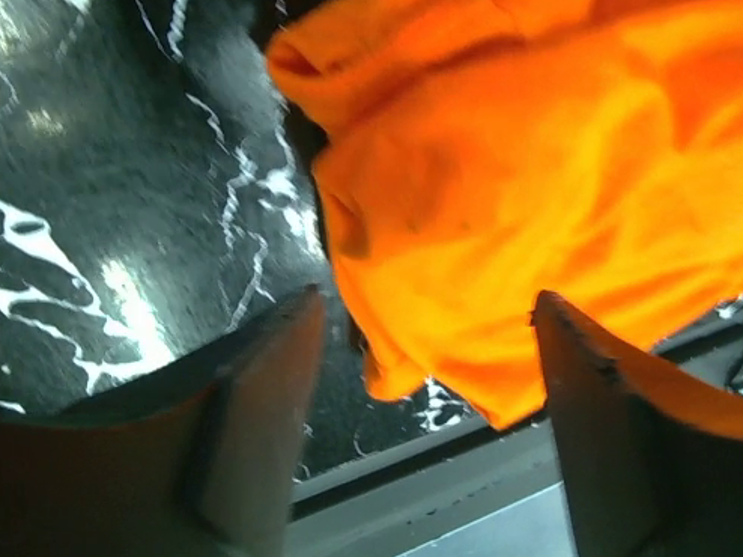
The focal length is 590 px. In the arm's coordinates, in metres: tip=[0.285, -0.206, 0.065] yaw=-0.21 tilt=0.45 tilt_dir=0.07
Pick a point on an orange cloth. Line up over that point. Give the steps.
Orange cloth: at (617, 121)
Where the gripper would land: (398, 246)
Error right in the image ≈ 0.067 m
Error up in the image ≈ 0.025 m
Image right, in the arm's axes = (cos(yaw), sin(yaw)) = (cos(-0.21), sin(-0.21)) = (0.978, -0.208)
Image up, in the arm's axes = (-sin(yaw), cos(yaw)) = (0.208, 0.978)
Move = error right * image right + error up * image up = 0.067 * (0.978, -0.208) + 0.025 * (0.208, 0.978) = (0.071, 0.011) m
Target = tip + move = (0.285, -0.206) + (0.071, 0.011) = (0.356, -0.195) m
Length of the move = sqrt(0.071^2 + 0.011^2) = 0.072 m
Already lined up (within 0.02 m)? 0.072 >= 0.02, so no
